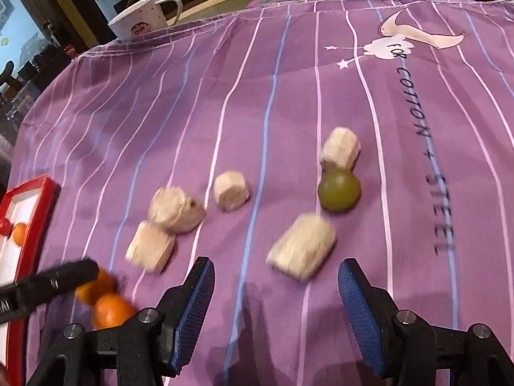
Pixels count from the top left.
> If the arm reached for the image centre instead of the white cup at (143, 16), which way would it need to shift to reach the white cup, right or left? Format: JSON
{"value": "left"}
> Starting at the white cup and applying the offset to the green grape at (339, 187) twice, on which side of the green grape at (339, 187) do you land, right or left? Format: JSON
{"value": "right"}
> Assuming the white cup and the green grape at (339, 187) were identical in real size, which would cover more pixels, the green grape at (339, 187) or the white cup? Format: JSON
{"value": "the green grape"}
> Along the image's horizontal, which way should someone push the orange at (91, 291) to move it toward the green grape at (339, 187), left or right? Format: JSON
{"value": "right"}
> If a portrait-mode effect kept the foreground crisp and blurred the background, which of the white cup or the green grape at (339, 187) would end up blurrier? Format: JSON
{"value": "the white cup"}
